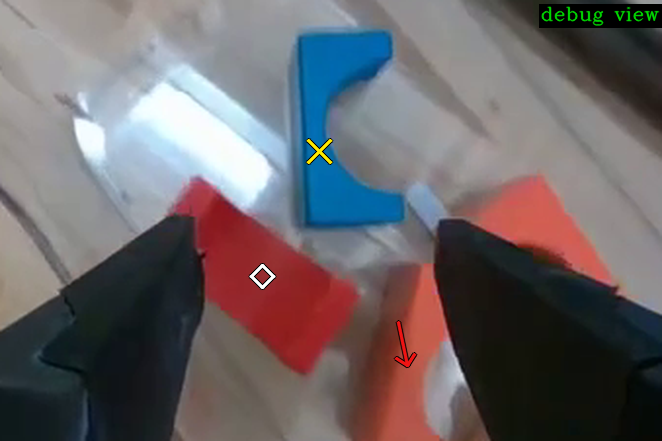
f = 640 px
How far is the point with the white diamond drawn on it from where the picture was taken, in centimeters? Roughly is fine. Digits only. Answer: 19
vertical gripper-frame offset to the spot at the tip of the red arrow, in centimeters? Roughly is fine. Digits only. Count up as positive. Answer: -7
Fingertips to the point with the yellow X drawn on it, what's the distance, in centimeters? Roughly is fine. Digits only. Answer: 9
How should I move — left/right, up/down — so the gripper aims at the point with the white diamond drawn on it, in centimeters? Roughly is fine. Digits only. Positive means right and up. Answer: -1, -5
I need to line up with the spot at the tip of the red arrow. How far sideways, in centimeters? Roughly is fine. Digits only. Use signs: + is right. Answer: 3
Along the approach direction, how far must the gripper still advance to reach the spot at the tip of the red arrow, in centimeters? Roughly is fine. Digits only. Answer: 5
